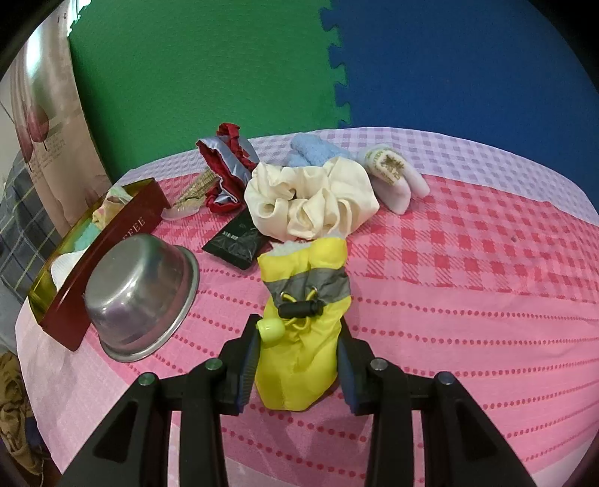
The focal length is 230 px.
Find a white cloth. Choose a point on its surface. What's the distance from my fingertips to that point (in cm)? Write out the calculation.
Where the fingertips would meet: at (296, 319), depth: about 12.9 cm
White cloth: at (310, 202), depth: about 16.3 cm
Forward = object depth - fingertip depth = 16.3 - 12.9 = 3.4 cm
Right of the fingertips: about 1.1 cm
Down from the fingertips: about -7.6 cm
Total distance = sqrt(forward^2 + right^2 + down^2) = sqrt(3.4^2 + 1.1^2 + (-7.6)^2) = 8.4 cm
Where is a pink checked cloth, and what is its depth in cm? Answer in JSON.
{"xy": [479, 284], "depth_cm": 12.3}
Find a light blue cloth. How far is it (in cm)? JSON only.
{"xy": [309, 149], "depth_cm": 20.9}
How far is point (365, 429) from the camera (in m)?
0.085
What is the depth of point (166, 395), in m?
0.060
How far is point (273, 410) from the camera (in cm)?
10.0
